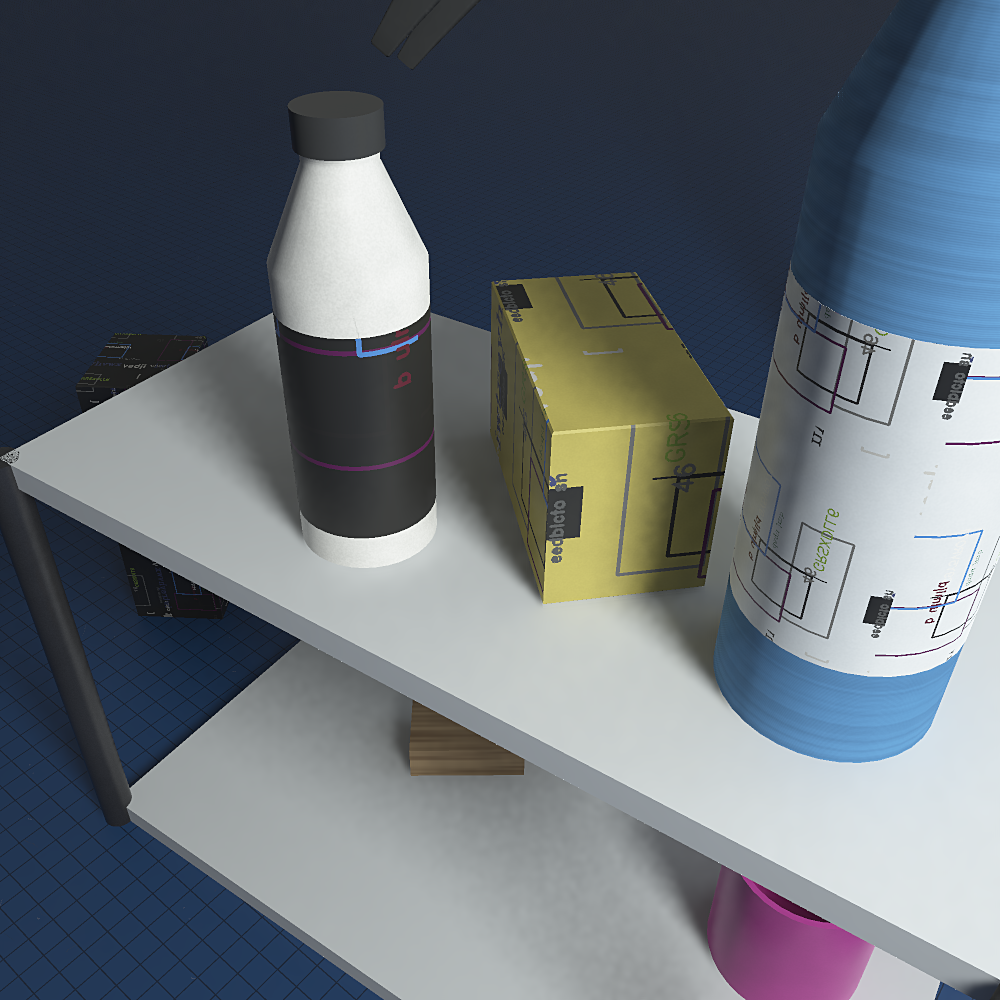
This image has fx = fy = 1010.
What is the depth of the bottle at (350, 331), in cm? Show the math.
Physical size: about 17.3 cm
Opposite edges: (341, 91), (359, 567)
Size in pixels = sqrt((359 - 341)^2 + (567 - 91)^2) = 476 px
Distance = focal length * physical size / size in pixels = 1010 * 17.3 / 476 = 36.7 cm
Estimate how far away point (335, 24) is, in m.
2.288
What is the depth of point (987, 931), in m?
0.281
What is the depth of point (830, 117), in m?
0.245
